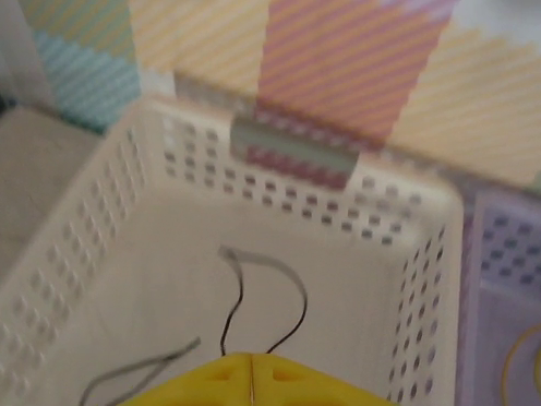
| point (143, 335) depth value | 26 cm |
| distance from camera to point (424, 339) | 23 cm |
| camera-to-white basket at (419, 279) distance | 27 cm |
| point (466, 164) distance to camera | 27 cm |
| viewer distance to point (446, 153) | 27 cm |
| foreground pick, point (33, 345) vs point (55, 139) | Point (33, 345) |
